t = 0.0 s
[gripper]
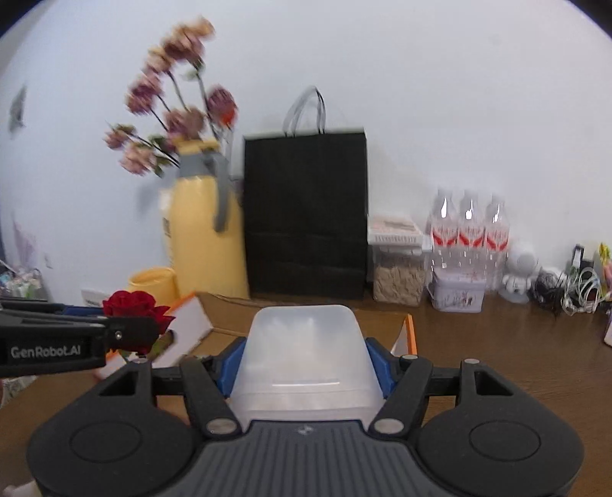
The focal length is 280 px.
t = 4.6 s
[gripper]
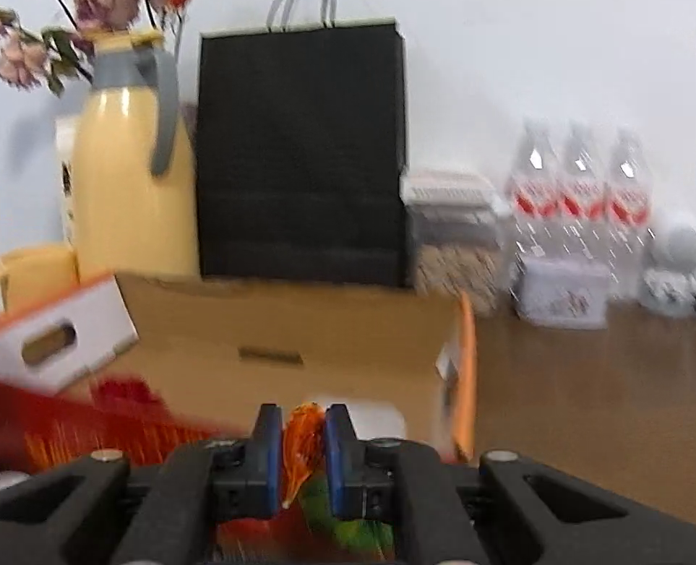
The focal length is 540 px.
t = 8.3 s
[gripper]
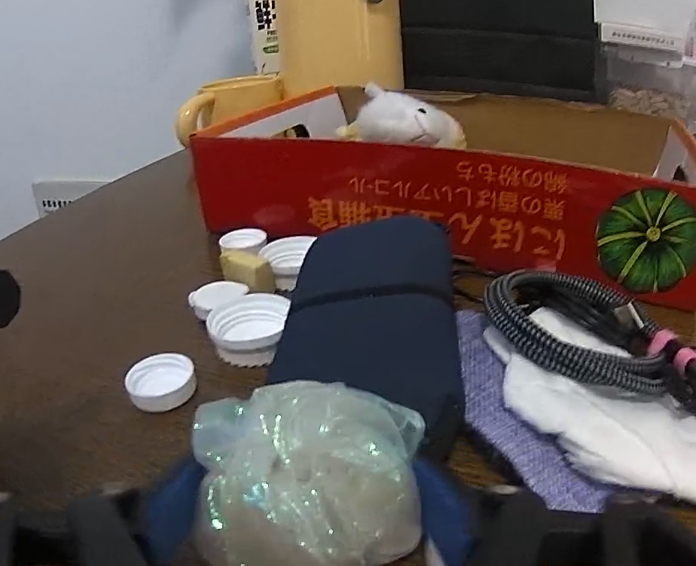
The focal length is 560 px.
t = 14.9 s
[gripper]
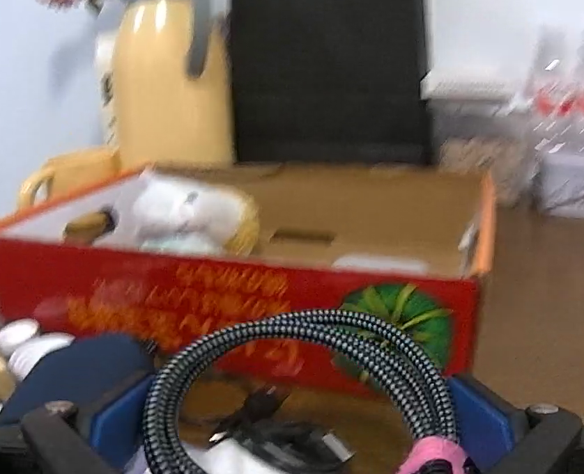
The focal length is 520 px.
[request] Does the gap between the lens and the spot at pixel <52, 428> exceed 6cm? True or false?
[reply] true
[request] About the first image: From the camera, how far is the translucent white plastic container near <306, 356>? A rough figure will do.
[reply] 11cm
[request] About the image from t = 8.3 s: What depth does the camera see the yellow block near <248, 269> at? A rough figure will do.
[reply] 29cm
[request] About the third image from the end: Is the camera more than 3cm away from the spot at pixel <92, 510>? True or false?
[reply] true
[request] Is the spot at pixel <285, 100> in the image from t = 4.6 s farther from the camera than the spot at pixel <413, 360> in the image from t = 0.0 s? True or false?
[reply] true
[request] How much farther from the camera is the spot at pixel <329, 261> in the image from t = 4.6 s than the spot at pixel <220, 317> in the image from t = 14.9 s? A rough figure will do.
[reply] 37cm
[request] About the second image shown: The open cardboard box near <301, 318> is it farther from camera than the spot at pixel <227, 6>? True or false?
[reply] false
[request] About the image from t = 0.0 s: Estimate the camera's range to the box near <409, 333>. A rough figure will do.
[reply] 31cm
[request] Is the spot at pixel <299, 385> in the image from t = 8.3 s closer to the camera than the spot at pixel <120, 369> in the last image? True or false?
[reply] true
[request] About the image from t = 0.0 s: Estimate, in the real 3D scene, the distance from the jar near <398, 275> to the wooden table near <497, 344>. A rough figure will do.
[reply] 22cm
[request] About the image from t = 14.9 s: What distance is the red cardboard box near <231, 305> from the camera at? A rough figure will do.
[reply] 25cm
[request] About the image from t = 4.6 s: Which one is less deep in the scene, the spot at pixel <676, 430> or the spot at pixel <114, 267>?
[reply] the spot at pixel <676, 430>
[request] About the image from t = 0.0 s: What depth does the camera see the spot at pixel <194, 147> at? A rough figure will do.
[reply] 42cm
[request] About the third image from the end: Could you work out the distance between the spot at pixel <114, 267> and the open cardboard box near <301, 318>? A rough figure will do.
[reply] 22cm
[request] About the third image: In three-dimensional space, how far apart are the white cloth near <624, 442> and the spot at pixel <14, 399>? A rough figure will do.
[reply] 25cm
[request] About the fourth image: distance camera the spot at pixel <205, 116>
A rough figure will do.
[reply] 56cm
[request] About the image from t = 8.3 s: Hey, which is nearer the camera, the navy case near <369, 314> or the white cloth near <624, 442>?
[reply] the white cloth
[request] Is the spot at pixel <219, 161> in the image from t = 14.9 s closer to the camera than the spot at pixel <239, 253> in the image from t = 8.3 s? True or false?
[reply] false
